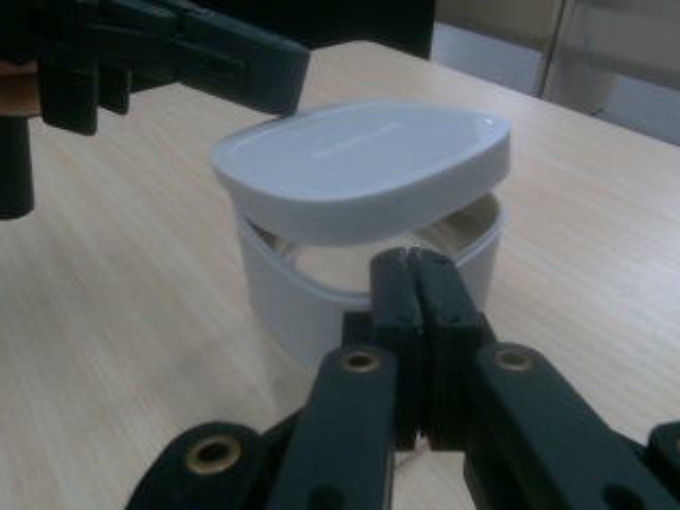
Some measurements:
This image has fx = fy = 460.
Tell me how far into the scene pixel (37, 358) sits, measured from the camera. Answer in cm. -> 23.1 cm.
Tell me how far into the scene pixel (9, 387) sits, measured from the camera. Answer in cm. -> 21.9 cm.
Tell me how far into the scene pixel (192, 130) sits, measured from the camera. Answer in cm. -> 42.1 cm.
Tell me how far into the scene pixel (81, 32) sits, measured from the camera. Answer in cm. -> 13.1 cm.
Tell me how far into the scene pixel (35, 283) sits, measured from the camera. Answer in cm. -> 27.3 cm.
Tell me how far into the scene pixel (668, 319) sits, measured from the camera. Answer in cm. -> 23.8 cm.
